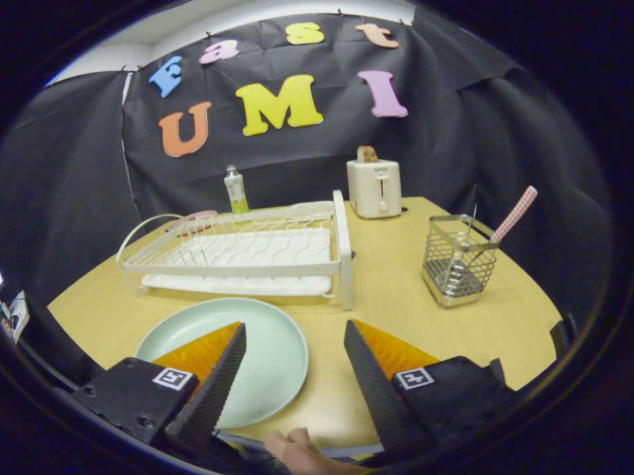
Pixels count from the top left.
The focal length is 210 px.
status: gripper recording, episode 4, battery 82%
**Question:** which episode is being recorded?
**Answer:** episode 4

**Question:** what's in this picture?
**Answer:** a gripper with orange and black jaws is over a wooden table with a round plate, a white dish rack, a toaster, a bottle and a metal utensil holder, in front of a black cloth with colorful letters.

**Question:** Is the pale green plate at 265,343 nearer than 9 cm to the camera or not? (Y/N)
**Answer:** N

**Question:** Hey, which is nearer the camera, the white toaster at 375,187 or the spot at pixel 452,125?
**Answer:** The white toaster at 375,187

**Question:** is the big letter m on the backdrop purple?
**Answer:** no, the big m is yellow.

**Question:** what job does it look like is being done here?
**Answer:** probably putting a plate in the rack

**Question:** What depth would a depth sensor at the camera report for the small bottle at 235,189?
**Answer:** ~62.2 cm

